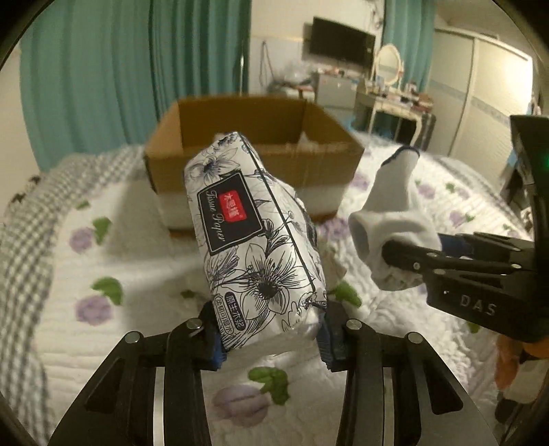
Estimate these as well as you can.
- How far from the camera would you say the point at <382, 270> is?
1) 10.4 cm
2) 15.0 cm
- 2) 15.0 cm
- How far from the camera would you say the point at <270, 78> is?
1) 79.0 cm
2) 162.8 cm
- 2) 162.8 cm
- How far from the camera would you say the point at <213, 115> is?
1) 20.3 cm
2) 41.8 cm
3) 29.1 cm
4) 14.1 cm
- 3) 29.1 cm
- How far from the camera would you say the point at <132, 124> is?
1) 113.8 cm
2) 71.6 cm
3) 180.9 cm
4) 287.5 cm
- 1) 113.8 cm
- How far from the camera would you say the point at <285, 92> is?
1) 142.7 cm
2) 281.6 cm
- 1) 142.7 cm
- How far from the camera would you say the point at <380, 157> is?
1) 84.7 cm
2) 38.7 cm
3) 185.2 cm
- 2) 38.7 cm
